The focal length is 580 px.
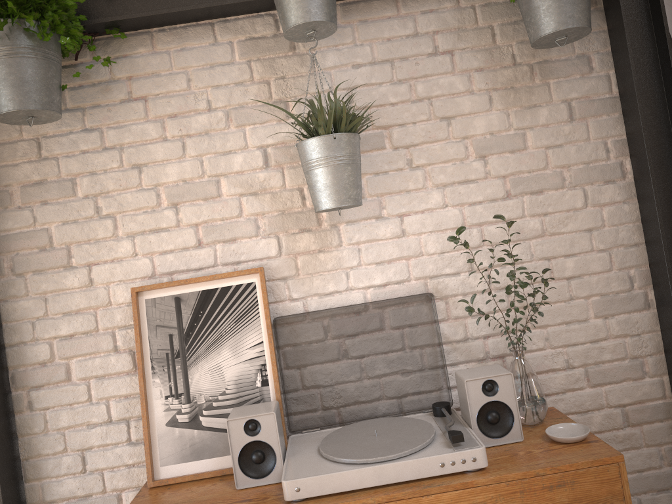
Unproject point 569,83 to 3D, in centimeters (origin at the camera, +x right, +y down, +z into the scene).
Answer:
(76, -47, 189)

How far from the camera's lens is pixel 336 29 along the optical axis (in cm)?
172

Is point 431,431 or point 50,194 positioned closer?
point 431,431

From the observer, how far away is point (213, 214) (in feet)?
6.07

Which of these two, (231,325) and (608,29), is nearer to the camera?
(231,325)

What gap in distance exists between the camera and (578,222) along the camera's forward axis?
1.88 meters

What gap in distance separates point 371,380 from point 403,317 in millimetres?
221

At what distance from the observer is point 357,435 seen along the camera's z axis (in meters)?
1.63

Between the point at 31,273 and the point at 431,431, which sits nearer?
the point at 431,431

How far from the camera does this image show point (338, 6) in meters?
1.89

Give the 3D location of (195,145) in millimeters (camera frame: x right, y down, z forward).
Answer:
(-450, -262, 1857)

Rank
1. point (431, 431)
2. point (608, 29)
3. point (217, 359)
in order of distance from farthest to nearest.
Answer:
point (608, 29)
point (217, 359)
point (431, 431)

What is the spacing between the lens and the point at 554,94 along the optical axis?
6.21 feet

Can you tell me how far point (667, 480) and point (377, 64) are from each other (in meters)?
1.62

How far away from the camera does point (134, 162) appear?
6.08 feet

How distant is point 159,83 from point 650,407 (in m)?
1.88

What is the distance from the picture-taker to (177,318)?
178cm

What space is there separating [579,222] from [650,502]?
3.00 ft

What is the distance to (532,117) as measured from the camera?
1.89 metres

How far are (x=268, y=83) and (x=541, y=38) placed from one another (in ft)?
2.76

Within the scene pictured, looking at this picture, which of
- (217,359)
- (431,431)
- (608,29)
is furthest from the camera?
(608,29)

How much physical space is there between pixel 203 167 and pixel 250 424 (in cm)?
80

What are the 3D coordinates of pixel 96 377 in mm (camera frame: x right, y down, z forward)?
(-750, 472, 1823)
